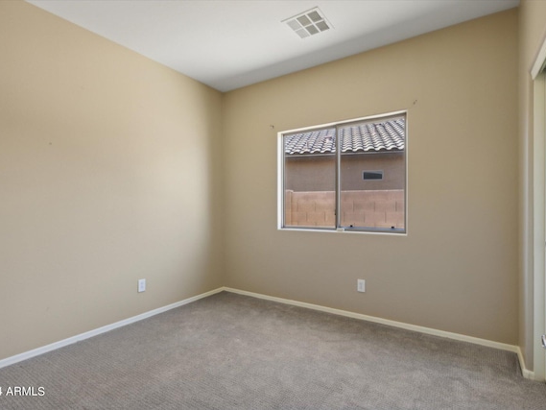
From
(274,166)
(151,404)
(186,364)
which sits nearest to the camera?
(151,404)

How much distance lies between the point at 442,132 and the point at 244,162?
2311 millimetres

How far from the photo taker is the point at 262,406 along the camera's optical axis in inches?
67.7

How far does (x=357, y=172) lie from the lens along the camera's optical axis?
3163 mm

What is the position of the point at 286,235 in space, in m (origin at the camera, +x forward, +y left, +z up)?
(3.51, -0.17, -0.37)

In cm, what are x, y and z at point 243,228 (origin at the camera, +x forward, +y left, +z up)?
(389, 39, -31)

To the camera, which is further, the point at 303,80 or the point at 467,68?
the point at 303,80

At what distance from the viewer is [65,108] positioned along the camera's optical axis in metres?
2.56

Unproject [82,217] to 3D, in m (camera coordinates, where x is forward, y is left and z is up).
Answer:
(2.65, 1.70, -0.11)

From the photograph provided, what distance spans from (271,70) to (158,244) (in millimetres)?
2375

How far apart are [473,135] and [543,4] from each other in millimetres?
1012

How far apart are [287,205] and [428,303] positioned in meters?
1.86

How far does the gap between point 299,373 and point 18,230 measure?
2.36 meters

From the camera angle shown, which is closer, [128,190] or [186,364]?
[186,364]

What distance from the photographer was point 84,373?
6.85 feet

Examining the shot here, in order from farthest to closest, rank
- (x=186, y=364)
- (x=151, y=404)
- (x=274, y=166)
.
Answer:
(x=274, y=166)
(x=186, y=364)
(x=151, y=404)

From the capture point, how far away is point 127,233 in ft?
9.84

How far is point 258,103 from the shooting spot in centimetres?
374

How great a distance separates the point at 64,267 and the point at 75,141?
1092 millimetres

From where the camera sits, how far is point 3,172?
2.22 m

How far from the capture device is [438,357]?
220cm

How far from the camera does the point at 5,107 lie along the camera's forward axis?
7.33ft
